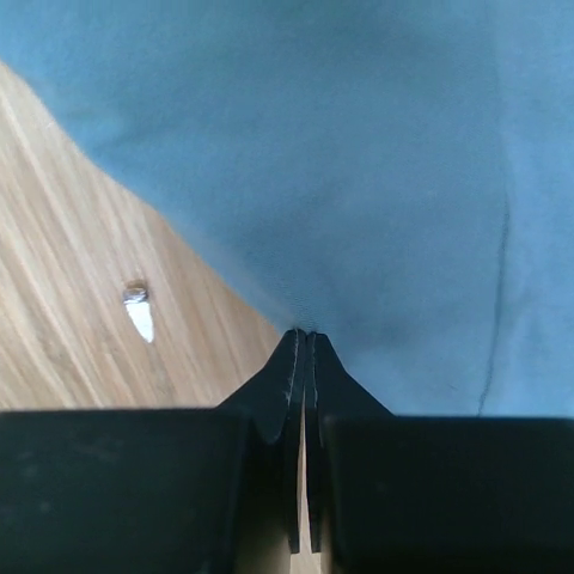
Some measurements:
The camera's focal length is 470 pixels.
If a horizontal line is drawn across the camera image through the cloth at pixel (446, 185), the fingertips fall below it.
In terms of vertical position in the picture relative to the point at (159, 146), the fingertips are further down.
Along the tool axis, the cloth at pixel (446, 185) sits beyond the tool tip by 1.5in.
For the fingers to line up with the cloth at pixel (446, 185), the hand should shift 1.8in to the right.
